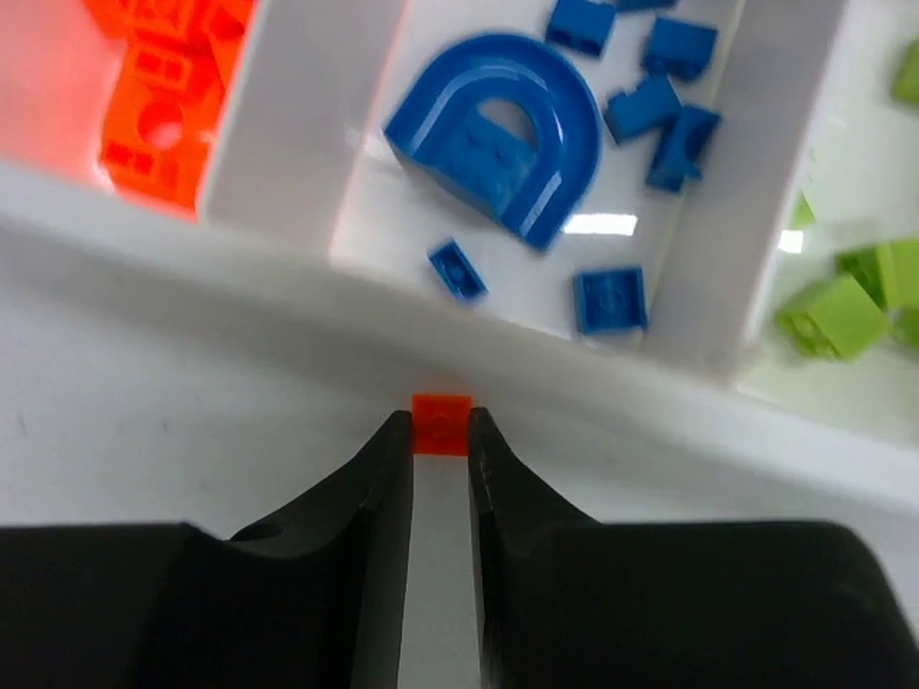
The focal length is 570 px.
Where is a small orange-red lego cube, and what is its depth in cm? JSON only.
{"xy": [441, 425], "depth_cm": 14.4}
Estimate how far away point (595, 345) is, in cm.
14.5
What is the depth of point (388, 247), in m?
0.15
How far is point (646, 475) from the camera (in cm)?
15.1
